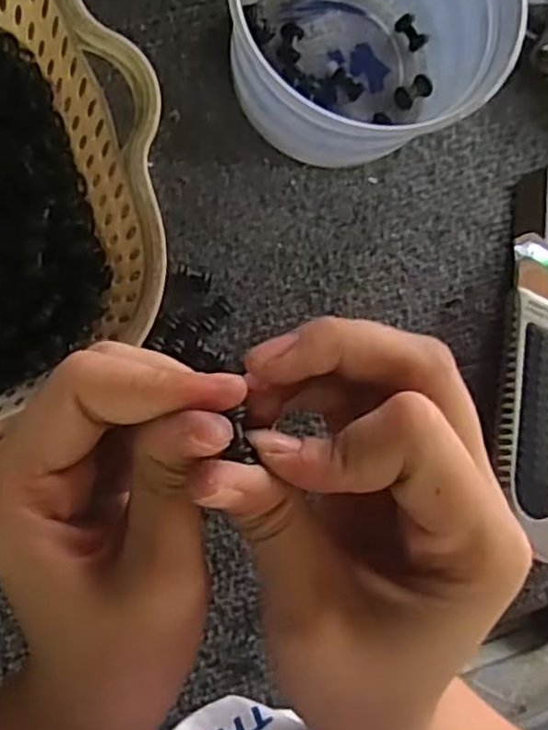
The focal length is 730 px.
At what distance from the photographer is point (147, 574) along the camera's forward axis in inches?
7.07

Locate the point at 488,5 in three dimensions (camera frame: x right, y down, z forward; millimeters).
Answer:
(89, -151, 315)

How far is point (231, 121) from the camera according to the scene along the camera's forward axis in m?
0.340

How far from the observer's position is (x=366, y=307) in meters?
0.349

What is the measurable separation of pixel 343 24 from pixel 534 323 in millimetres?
168

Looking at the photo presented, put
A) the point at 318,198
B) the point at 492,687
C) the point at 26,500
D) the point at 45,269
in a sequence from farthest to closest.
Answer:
1. the point at 492,687
2. the point at 318,198
3. the point at 45,269
4. the point at 26,500

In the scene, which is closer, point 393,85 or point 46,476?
point 46,476

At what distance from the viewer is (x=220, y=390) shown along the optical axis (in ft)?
0.564

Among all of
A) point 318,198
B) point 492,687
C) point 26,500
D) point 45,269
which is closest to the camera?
point 26,500

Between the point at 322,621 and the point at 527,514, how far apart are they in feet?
0.602

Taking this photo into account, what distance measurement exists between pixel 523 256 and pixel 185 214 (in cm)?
16.3

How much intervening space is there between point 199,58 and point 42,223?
0.387 feet

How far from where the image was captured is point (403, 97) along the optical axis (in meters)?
0.353

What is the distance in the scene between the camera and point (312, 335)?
18.2cm

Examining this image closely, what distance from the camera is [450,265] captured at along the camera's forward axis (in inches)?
14.13

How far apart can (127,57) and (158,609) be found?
182mm

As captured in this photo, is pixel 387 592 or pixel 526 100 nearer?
pixel 387 592

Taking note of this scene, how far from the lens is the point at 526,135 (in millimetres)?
373

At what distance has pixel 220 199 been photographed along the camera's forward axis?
336 mm

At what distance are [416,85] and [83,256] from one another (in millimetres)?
181

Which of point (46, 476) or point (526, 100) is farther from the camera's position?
point (526, 100)

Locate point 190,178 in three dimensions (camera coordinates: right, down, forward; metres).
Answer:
(-0.039, -0.086, 0.333)

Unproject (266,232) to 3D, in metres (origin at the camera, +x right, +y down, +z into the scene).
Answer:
(-0.004, -0.062, 0.340)
